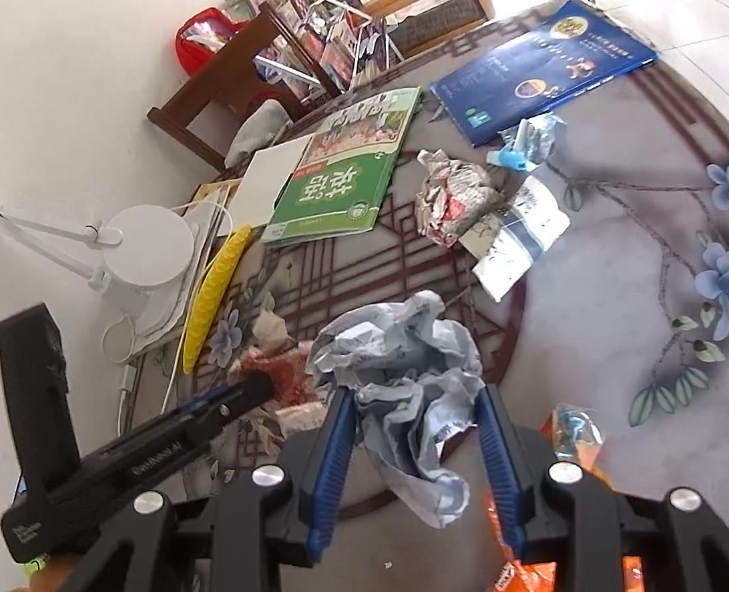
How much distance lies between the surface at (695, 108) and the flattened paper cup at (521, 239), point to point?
24.9 centimetres
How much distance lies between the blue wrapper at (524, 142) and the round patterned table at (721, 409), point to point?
27.0 centimetres
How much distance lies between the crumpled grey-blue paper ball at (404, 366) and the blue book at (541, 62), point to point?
47.2 centimetres
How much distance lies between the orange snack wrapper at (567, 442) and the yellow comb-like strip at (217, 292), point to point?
47.4 centimetres
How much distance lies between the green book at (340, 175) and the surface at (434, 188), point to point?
20.0 centimetres
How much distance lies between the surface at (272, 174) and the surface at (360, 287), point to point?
33.9 centimetres
